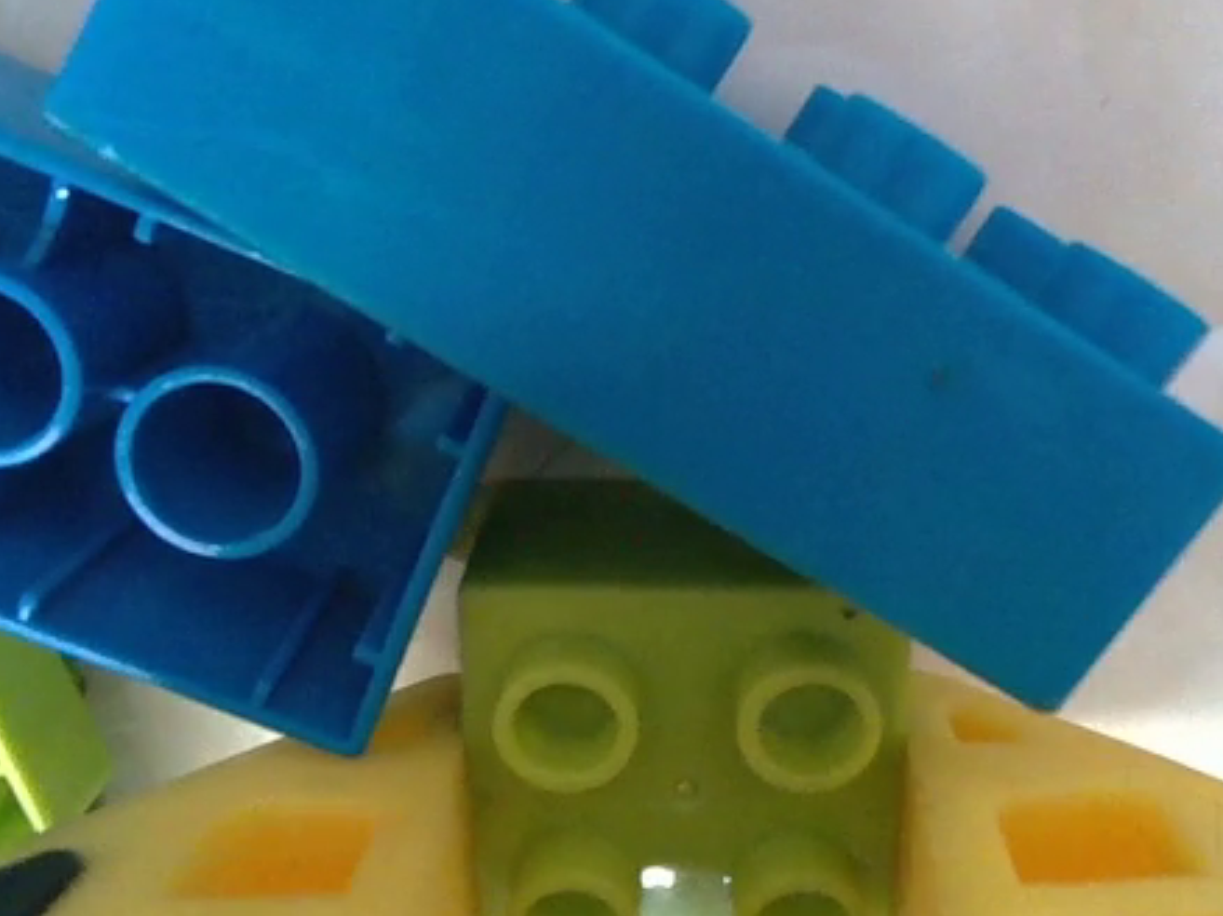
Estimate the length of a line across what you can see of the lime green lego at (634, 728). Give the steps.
True size ≈ 3.1 cm
Edges: (464, 728), (906, 728)
Apparent size = 906 − 464 = 442 px
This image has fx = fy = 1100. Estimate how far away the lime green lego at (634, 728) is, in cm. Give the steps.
Depth = focal length × true size / apparent size = 1100 × 3.1 / 442 = 7.7 cm
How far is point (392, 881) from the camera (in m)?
0.061
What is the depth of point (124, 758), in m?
0.099
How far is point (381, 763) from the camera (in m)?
0.074
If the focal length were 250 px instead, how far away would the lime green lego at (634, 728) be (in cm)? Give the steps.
Depth = focal length × true size / apparent size = 250 × 3.1 / 442 = 1.8 cm
